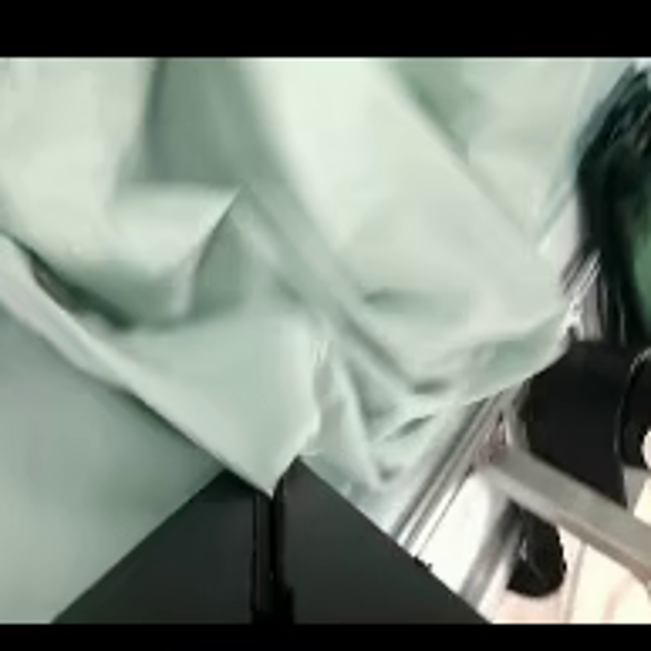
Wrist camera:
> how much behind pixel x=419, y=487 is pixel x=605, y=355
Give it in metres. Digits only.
0.112
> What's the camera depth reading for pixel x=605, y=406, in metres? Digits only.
0.615
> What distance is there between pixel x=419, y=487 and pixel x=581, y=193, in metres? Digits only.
0.300
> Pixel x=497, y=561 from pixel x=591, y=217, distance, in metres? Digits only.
0.297
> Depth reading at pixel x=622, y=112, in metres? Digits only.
0.704
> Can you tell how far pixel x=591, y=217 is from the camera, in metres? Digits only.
0.698
